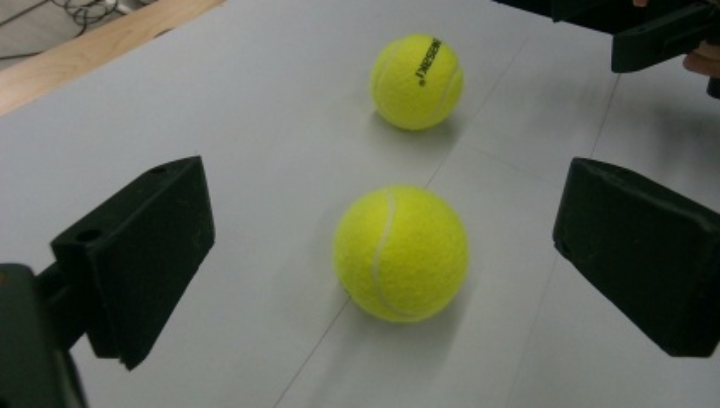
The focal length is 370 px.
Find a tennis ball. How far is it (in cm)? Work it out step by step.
Position in the image: (401, 240)
Edges: (353, 205), (449, 301)
Size in the image = sqrt((449 - 353)^2 + (301 - 205)^2) = 136 px
Actual size: about 6.2 cm
Distance = focal length * actual size / size in the image = 370 * 6.2 / 136 = 16.9 cm
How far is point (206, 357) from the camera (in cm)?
18.0
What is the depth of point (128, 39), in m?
0.388
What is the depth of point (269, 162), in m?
0.260
